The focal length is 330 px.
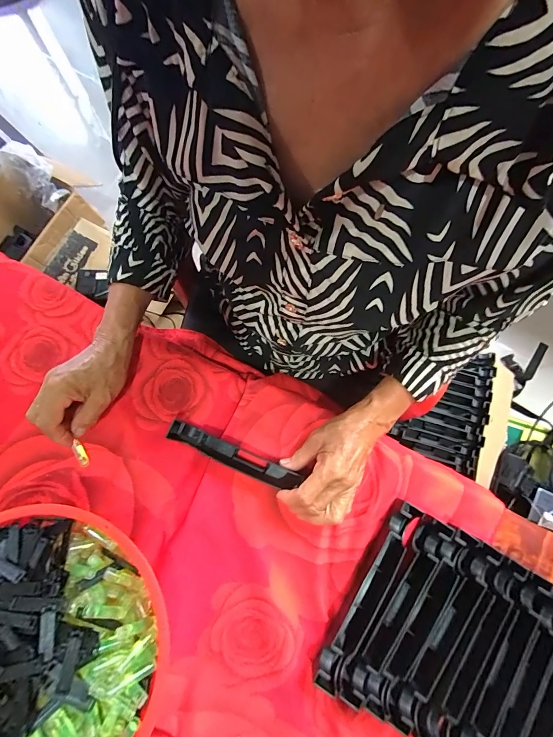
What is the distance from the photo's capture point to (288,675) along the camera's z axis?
345 millimetres

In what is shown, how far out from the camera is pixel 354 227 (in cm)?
21.4

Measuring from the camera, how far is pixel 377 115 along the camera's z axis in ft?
0.540

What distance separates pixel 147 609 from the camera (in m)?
0.327

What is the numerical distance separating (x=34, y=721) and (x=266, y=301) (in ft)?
1.351

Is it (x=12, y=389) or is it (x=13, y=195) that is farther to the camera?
(x=13, y=195)

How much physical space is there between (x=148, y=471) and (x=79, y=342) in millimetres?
200

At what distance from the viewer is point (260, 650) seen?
1.151 ft

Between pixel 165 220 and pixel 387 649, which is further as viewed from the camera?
pixel 165 220

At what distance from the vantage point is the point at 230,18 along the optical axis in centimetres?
16.3

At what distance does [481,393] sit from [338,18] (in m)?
0.770

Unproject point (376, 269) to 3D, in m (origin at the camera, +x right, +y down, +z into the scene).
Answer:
(0.074, -0.073, 0.244)

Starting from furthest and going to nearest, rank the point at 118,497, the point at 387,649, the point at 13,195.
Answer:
the point at 13,195, the point at 118,497, the point at 387,649

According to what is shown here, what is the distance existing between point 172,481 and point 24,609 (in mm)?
161

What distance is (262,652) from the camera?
0.350 m

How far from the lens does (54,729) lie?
0.913ft

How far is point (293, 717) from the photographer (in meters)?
0.340

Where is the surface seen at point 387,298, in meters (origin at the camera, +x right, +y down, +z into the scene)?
(0.088, -0.056, 0.263)

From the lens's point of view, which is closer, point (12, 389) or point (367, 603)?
point (367, 603)

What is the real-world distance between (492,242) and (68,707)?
19.57 inches

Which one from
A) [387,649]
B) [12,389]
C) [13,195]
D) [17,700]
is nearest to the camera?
[17,700]

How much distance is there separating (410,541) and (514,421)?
667 mm

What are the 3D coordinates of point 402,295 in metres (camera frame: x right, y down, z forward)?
(0.099, -0.058, 0.261)
